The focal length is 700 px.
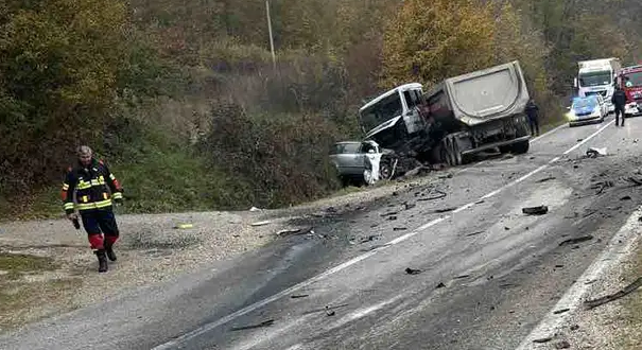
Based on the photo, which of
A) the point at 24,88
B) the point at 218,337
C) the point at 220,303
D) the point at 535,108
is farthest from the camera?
the point at 535,108

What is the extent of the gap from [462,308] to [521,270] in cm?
144

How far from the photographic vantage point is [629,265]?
22.5 feet

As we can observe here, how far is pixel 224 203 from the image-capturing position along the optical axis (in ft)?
67.1

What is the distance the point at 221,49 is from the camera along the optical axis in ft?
142

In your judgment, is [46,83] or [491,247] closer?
[491,247]

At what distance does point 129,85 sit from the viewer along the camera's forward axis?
24508 millimetres

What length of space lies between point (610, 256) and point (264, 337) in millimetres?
3896

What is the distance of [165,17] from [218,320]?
125ft

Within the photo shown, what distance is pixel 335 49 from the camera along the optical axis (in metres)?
39.3

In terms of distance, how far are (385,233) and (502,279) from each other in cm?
409

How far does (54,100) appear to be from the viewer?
18686 mm

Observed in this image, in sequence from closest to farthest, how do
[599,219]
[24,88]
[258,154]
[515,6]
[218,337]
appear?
1. [218,337]
2. [599,219]
3. [24,88]
4. [258,154]
5. [515,6]

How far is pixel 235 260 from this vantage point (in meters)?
10.5

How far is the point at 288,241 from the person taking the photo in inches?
463

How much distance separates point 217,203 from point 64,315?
491 inches

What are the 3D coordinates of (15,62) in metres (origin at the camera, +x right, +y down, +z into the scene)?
(-7.31, -2.71, 17.70)

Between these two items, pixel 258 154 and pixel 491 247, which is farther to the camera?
pixel 258 154

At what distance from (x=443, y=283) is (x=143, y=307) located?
131 inches

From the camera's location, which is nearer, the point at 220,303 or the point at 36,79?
the point at 220,303

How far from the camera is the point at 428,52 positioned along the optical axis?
3373 centimetres

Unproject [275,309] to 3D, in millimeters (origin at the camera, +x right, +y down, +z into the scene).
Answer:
(-454, 1357, 7156)

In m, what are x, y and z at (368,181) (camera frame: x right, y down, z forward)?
(1.50, 0.21, 21.83)
